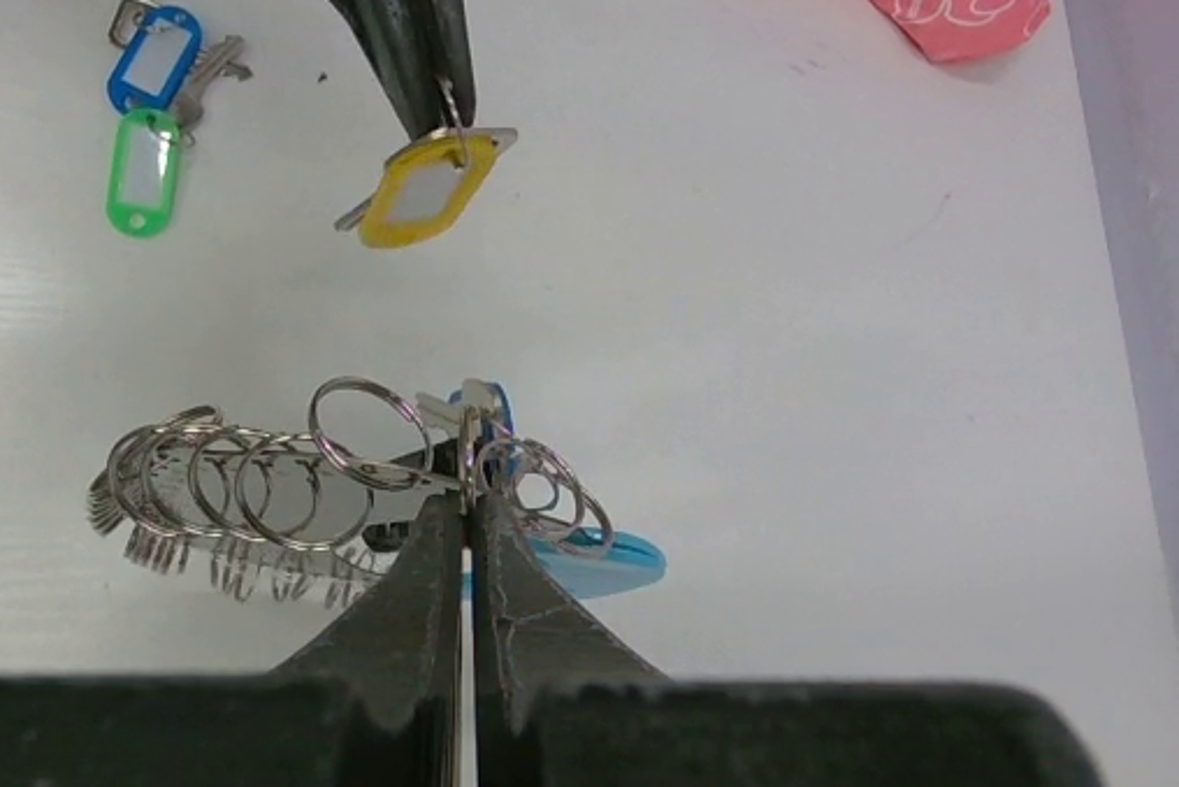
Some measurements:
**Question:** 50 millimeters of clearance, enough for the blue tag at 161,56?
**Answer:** yes

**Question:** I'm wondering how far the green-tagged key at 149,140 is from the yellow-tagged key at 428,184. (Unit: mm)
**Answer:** about 205 millimeters

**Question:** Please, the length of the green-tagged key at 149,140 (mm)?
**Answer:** about 47 millimeters

